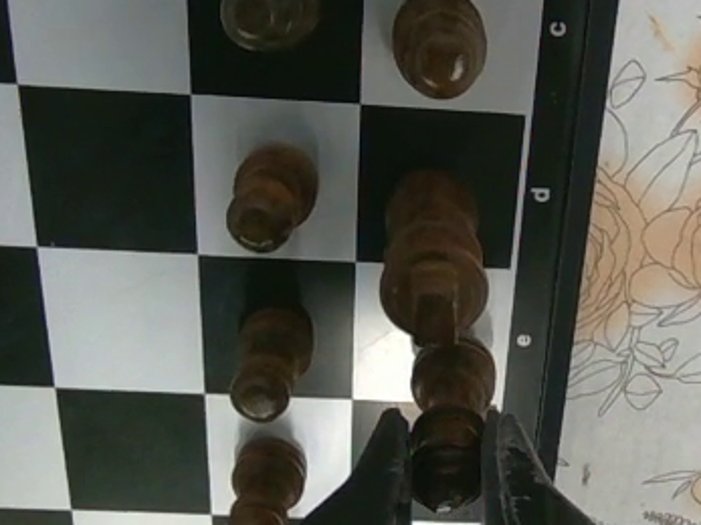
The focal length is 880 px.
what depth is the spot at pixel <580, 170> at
The camera is separated from the spot at pixel <580, 170> by 17.0 centimeters.
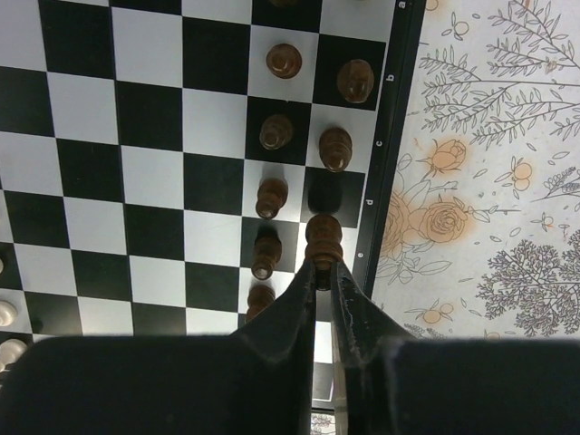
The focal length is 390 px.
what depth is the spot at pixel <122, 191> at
The camera is separated from the spot at pixel <122, 191> by 21.7 centimeters.
